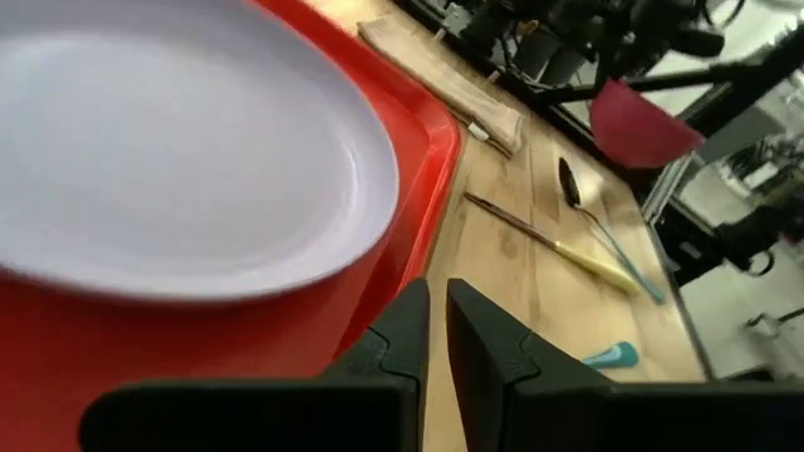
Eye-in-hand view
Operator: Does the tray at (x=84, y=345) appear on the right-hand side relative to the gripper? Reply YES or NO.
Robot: NO
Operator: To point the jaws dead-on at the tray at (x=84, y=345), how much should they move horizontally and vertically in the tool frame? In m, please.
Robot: 0.128 m left / 0.035 m down
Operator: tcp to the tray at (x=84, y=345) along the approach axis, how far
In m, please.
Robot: 0.028 m
